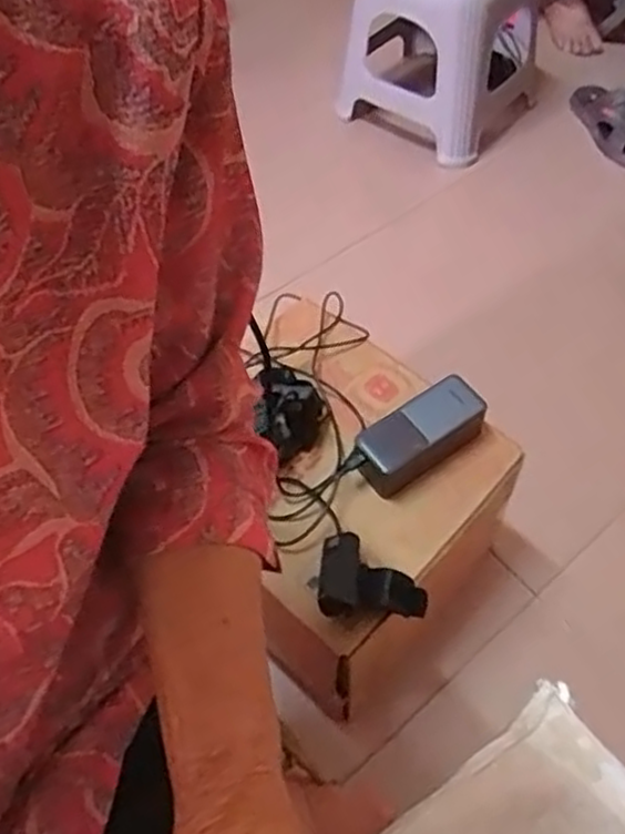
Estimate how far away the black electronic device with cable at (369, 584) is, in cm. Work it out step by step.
Edges: (317, 592), (426, 593)
Real span ≈ 9.5 cm
Span in the image = √((426 − 317)² + (593 − 592)²) = 109 px
Focal length ≈ 760 px
Distance = focal length × real span / span in the image = 760 × 9.5 / 109 = 66.2 cm
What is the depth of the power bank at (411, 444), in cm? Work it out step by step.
Edges: (362, 475), (478, 394)
Real span ≈ 13.9 cm
Span in the image = √((478 − 362)² + (475 − 394)²) = 141 px
Distance = focal length × real span / span in the image = 760 × 13.9 / 141 = 74.9 cm
